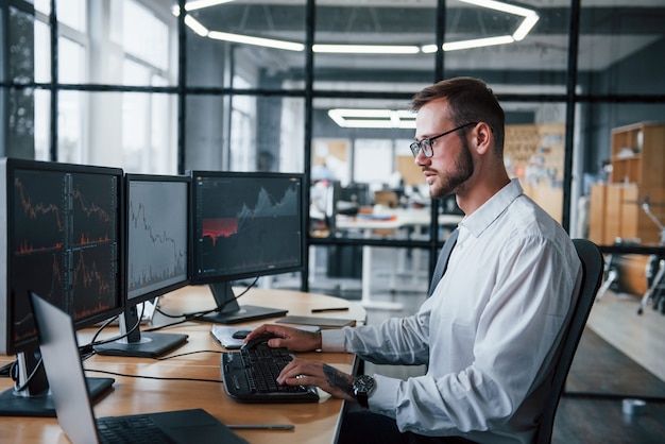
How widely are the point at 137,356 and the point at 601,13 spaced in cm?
288

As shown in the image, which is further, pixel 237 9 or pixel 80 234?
pixel 237 9

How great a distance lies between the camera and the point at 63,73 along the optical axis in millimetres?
3535

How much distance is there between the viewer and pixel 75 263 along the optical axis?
4.77 ft

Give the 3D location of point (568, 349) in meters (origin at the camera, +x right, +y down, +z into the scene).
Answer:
(0.50, 0.27, 1.47)

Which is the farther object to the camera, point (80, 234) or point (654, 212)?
point (654, 212)

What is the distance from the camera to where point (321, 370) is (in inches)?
59.7

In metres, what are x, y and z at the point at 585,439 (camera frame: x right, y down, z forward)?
(1.16, 0.99, 3.17)

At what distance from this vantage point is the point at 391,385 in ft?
4.97

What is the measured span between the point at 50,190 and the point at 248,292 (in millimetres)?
1644

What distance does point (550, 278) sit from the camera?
1466mm

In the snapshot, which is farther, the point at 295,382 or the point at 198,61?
the point at 198,61

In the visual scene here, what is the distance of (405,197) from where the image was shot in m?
3.76

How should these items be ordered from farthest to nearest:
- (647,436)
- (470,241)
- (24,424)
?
(647,436) > (470,241) > (24,424)

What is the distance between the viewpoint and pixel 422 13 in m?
3.57

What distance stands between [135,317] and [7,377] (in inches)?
16.2

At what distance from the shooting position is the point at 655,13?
3.48 meters

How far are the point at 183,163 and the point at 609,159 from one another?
2.28 meters

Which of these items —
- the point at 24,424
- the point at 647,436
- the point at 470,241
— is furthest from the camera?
the point at 647,436

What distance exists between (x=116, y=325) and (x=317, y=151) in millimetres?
1692

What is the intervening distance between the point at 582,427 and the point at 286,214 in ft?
6.04

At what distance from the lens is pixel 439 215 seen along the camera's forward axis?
359 cm

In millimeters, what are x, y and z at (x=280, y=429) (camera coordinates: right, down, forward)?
(-98, 394, 1317)
